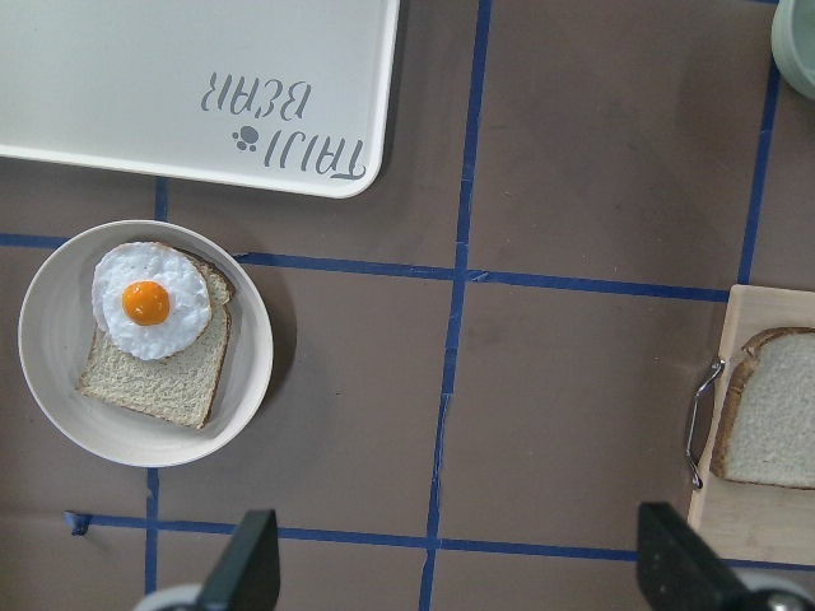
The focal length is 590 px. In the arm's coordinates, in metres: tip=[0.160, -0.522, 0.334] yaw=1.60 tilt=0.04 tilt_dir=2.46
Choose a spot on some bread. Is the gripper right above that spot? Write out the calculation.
Bread: pixel (765, 435)
Going straight down, the gripper lands at: (416, 341)
Gap right in the image ~ 0.286 m
Gap up in the image ~ -0.082 m
Image right, in the arm's axes = (cos(yaw), sin(yaw)) = (cos(1.60), sin(1.60)) = (-0.029, 1.000)
Image up, in the arm's axes = (-sin(yaw), cos(yaw)) = (-1.000, -0.029)
Move = gap right * image right + gap up * image up = 0.286 * (-0.029, 1.000) + (-0.082) * (-1.000, -0.029) = (0.074, 0.288) m
Target = tip + move = (0.160, -0.522) + (0.074, 0.288) = (0.234, -0.234) m
Length of the move = sqrt(0.074**2 + 0.288**2) = 0.297 m
Lined up (within 0.02 m)? 0.297 >= 0.02, so no
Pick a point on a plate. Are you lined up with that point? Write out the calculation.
Plate: pixel (55, 331)
Going straight down, the gripper lands at: (416, 341)
Gap right in the image ~ -0.292 m
Gap up in the image ~ 0.018 m
Image right, in the arm's axes = (cos(yaw), sin(yaw)) = (cos(1.60), sin(1.60)) = (-0.029, 1.000)
Image up, in the arm's axes = (-sin(yaw), cos(yaw)) = (-1.000, -0.029)
Move = gap right * image right + gap up * image up = -0.292 * (-0.029, 1.000) + 0.018 * (-1.000, -0.029) = (-0.010, -0.293) m
Target = tip + move = (0.160, -0.522) + (-0.010, -0.293) = (0.150, -0.815) m
Length of the move = sqrt((-0.010)**2 + (-0.293)**2) = 0.293 m
Lined up (within 0.02 m)? 0.293 >= 0.02, so no
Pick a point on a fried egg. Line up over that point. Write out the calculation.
Fried egg: pixel (148, 292)
Going straight down, the gripper lands at: (416, 341)
Gap right in the image ~ -0.204 m
Gap up in the image ~ 0.049 m
Image right, in the arm's axes = (cos(yaw), sin(yaw)) = (cos(1.60), sin(1.60)) = (-0.029, 1.000)
Image up, in the arm's axes = (-sin(yaw), cos(yaw)) = (-1.000, -0.029)
Move = gap right * image right + gap up * image up = -0.204 * (-0.029, 1.000) + 0.049 * (-1.000, -0.029) = (-0.043, -0.205) m
Target = tip + move = (0.160, -0.522) + (-0.043, -0.205) = (0.117, -0.727) m
Length of the move = sqrt((-0.043)**2 + (-0.205)**2) = 0.209 m
Lined up before the move (within 0.02 m)? 0.209 >= 0.02, so no
